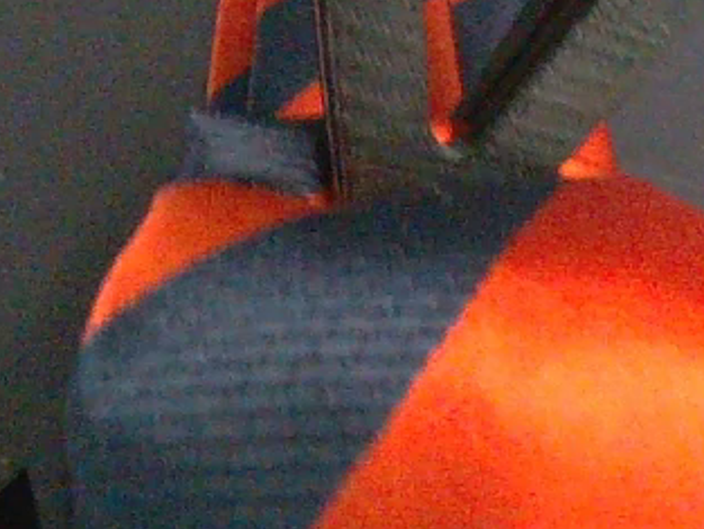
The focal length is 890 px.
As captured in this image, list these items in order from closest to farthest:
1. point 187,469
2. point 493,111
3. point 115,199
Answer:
point 187,469, point 493,111, point 115,199

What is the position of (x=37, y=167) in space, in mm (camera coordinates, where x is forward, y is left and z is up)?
(137, 48, 15)

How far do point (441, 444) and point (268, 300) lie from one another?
18 mm

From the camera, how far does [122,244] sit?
12.9cm

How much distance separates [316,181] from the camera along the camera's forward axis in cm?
9.3

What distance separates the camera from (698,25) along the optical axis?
0.17 m

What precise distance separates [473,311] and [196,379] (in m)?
0.02

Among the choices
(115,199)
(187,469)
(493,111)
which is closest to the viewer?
(187,469)

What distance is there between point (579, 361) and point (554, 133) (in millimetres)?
32

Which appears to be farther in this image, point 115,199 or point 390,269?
point 115,199

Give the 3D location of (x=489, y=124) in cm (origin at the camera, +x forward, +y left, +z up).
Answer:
(9.3, -1.5, 1.5)

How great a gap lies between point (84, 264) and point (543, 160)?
68 millimetres

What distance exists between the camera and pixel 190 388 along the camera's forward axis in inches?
2.75

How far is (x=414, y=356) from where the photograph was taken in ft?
0.22

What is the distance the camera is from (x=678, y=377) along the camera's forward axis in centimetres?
6.6

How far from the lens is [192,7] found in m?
0.16

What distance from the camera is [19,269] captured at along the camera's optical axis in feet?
0.41

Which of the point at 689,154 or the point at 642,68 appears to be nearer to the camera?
the point at 642,68

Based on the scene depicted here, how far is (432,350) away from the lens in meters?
0.07

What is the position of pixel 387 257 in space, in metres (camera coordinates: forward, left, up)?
(0.073, -0.003, 0.001)

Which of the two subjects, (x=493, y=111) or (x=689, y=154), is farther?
(x=689, y=154)
